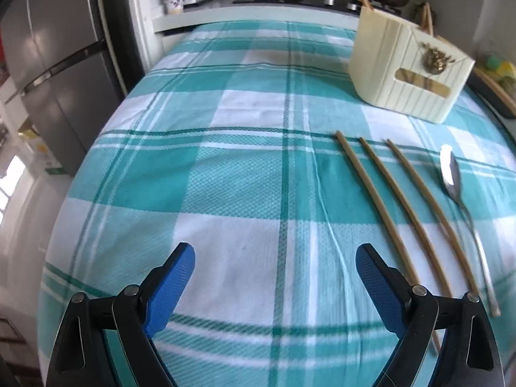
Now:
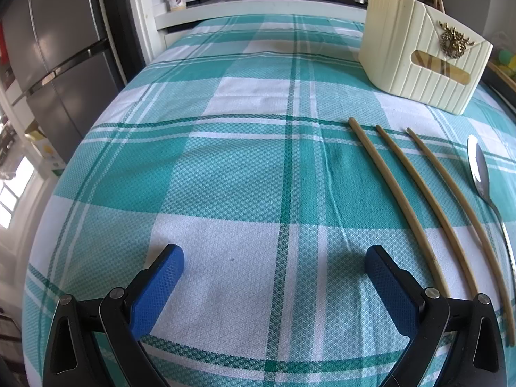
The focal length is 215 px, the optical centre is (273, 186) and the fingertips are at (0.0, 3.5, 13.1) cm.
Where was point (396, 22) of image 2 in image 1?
[382, 42]
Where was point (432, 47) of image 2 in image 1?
[414, 65]
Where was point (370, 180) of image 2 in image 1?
[352, 184]
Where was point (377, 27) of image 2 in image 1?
[366, 46]
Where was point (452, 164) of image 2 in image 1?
[426, 170]
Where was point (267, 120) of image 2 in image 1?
[266, 133]
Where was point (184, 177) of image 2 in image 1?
[199, 182]
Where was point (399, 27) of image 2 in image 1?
[385, 47]
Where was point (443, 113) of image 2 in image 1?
[423, 122]
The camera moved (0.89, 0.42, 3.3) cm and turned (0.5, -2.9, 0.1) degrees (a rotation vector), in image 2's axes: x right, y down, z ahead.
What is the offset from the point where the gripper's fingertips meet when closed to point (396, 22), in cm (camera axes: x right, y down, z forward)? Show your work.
In image 1: (382, 42)
Lens distortion: too large to triangulate
Depth by eye ≈ 14.3 cm
Right of the camera ≈ 12.5 cm
Down from the camera ≈ -16.8 cm
Offset = (right, down, depth) - fingertips = (12.5, -16.8, 14.3) - (0.0, 3.5, 13.1) = (12.5, -20.3, 1.2) cm
Between the fingers? no
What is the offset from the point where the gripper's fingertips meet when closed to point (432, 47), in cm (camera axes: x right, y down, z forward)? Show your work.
In image 1: (414, 65)
Lens distortion: too large to triangulate
Depth by eye ≈ 14.4 cm
Right of the camera ≈ 16.8 cm
Down from the camera ≈ -14.8 cm
Offset = (right, down, depth) - fingertips = (16.8, -14.8, 14.4) - (0.0, 3.5, 13.1) = (16.8, -18.3, 1.3) cm
Between the fingers? no
